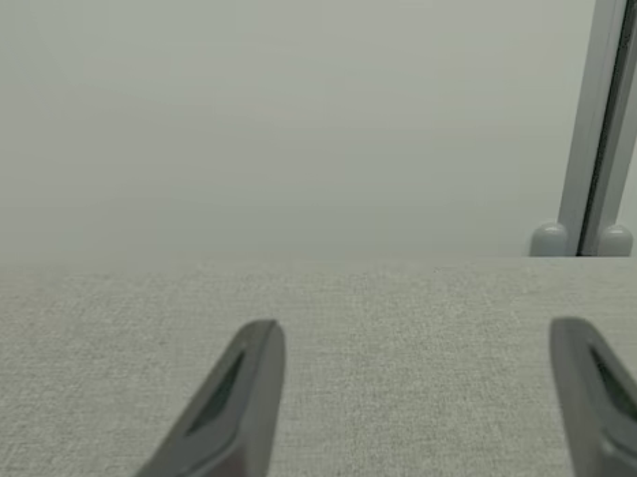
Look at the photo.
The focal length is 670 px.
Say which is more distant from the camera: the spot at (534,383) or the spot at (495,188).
spot at (495,188)
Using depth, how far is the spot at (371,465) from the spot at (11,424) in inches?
5.5
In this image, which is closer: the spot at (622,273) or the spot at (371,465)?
spot at (371,465)
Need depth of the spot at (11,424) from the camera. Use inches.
10.6
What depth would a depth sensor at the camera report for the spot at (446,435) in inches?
9.6
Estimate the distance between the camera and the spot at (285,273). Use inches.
15.1
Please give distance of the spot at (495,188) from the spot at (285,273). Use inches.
15.3
